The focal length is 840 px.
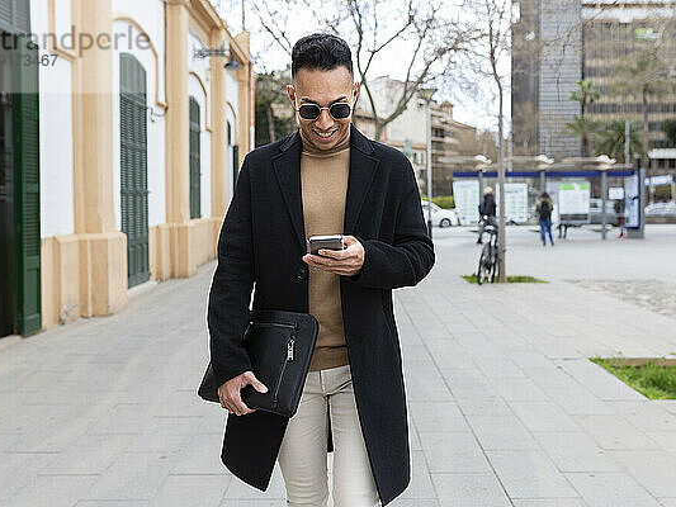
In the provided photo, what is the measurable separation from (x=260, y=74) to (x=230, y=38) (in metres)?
6.94

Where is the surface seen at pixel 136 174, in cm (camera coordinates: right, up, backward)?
(-327, 129, -1370)

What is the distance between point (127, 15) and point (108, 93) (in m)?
2.63

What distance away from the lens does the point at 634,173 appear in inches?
1182

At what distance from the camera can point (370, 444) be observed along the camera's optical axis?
7.74 feet

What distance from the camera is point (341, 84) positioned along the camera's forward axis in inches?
92.1

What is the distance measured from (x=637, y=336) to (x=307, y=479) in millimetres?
7306

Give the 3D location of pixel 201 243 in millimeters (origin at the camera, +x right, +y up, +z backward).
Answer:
(-3190, 222, -19657)

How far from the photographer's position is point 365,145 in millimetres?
2470

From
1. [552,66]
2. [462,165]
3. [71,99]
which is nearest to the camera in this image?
[552,66]

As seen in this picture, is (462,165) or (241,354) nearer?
(241,354)

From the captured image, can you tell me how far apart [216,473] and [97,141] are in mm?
7132

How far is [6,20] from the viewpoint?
340 inches

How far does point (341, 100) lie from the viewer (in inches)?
92.1

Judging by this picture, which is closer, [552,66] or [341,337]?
[341,337]

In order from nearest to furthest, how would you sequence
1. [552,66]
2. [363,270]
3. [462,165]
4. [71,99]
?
[363,270]
[552,66]
[71,99]
[462,165]

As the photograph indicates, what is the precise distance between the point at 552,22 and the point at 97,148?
18.9 feet

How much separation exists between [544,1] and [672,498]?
7.28m

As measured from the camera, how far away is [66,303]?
10165 mm

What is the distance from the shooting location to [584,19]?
7.80 meters

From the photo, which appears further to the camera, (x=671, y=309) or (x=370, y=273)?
(x=671, y=309)

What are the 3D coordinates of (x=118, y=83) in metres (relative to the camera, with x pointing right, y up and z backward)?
(-3.26, 2.53, -12.54)

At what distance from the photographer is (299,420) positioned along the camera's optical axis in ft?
8.04
